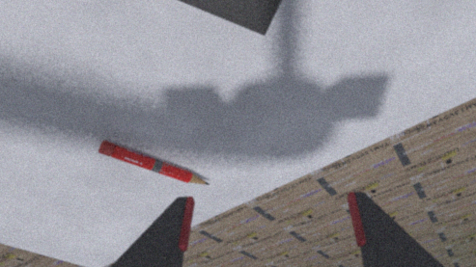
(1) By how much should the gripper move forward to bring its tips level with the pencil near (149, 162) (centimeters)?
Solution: Roughly 7.5 centimetres.
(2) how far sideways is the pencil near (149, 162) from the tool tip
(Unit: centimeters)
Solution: Left 8.8 centimetres.
